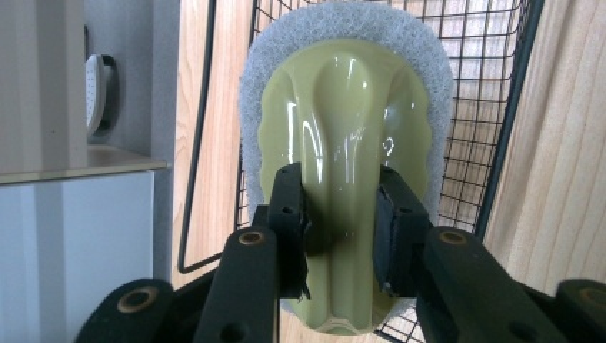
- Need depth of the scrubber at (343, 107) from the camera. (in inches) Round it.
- 3 inches
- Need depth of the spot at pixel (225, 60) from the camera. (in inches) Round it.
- 12 inches
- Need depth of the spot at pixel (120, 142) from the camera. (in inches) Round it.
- 66 inches
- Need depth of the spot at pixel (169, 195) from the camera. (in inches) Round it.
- 58 inches
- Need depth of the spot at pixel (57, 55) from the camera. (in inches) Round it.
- 40 inches
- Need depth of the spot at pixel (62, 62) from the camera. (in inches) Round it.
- 41 inches
